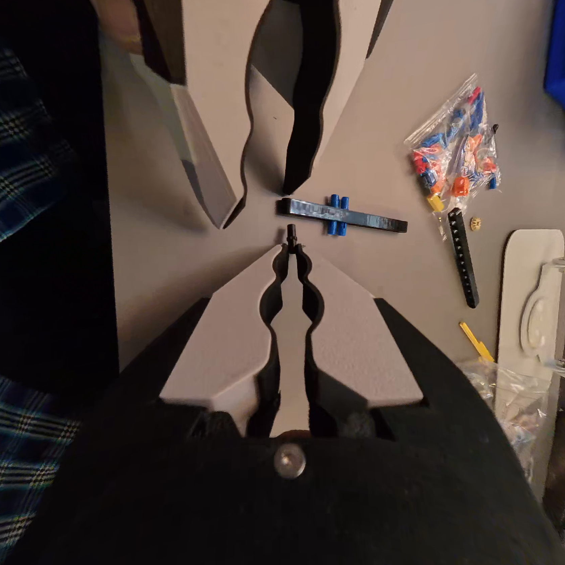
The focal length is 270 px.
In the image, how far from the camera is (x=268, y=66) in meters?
0.118

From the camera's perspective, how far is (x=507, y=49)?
23.8cm

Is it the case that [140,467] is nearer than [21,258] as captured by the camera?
Yes

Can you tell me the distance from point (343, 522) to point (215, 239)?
0.384 ft

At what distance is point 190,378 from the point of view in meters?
0.070

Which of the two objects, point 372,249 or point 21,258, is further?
point 372,249

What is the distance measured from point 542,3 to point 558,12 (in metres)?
0.025

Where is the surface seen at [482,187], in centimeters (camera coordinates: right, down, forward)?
(18.9, -9.0, 24.5)

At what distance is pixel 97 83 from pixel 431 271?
244 mm

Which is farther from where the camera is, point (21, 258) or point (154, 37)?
point (21, 258)

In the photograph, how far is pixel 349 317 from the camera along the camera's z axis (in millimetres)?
86

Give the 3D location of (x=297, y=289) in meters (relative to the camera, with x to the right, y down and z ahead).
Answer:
(0.010, 0.004, 0.162)

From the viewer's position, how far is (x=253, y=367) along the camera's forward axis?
7.2 centimetres

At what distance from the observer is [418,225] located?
20.8cm

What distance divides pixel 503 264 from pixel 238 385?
12.84 inches

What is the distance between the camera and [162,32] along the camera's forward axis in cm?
5.6

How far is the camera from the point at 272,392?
7.9cm

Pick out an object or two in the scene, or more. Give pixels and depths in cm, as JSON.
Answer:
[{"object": "beam", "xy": [462, 261], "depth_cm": 23.1}, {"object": "yellow axle", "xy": [476, 343], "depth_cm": 26.6}, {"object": "small black pin", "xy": [291, 233], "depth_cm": 14.6}, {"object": "bag", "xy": [455, 152], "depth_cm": 21.5}]
